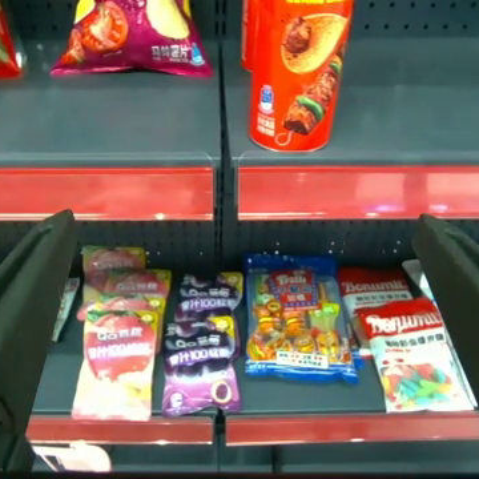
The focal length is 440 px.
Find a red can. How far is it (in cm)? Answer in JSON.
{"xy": [302, 28], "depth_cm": 27.7}
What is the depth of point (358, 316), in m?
0.685
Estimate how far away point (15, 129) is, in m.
0.365
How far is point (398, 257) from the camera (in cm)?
80.8
